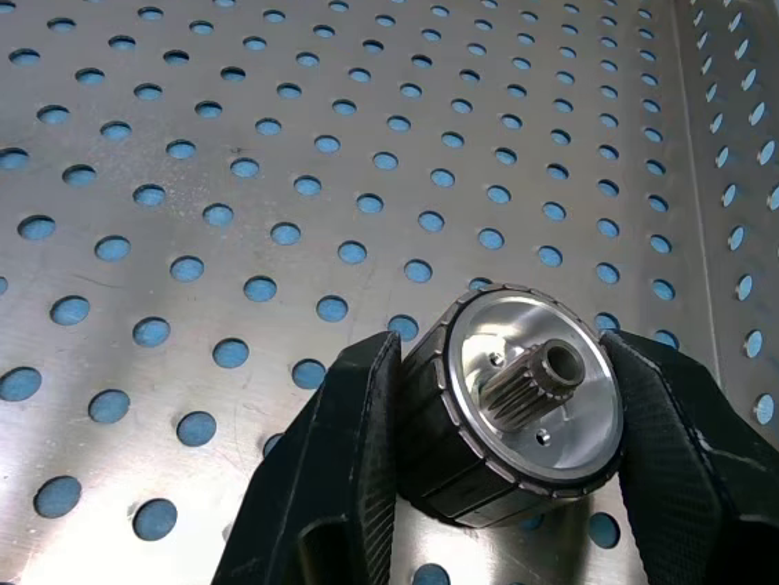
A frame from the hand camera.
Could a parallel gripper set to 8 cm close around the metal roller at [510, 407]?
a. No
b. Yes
b.
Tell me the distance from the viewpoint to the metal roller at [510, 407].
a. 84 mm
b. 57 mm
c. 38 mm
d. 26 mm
a.
